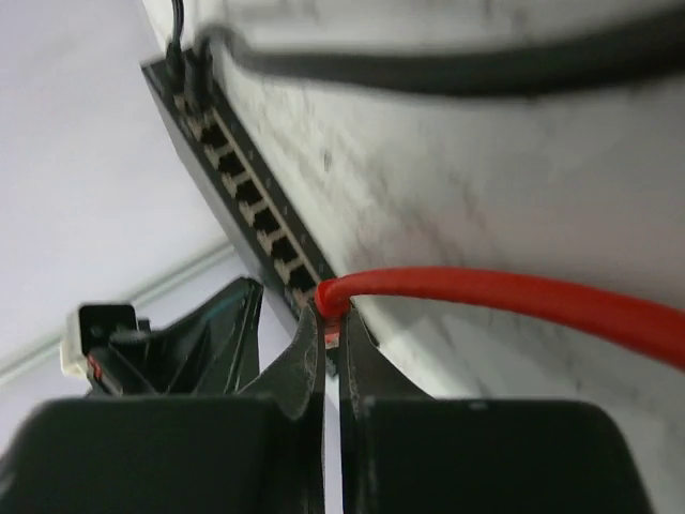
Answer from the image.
Give the 3D distance separating the red plug located at column 334, row 302 and the point at column 589, row 244. Round it. Answer: 8 cm
Distance of the point at column 322, row 175 from the lens? Round it. Answer: 13 cm
What distance is the red plug located at column 334, row 302 from the camera at? Round it. Answer: 13 cm
Can you see whether the point at column 417, row 310 or the point at column 108, row 362 is farther from the camera? Answer: The point at column 108, row 362
I need to know which is nearer the camera, the point at column 230, row 362 or the point at column 62, row 292. Answer: The point at column 230, row 362
Next, the distance between the point at column 230, row 362 and the point at column 417, row 310. Round it. Answer: 14 cm
Which one is closer to the lens, the point at column 133, row 343 or the point at column 589, row 244, in this image? Answer: The point at column 589, row 244
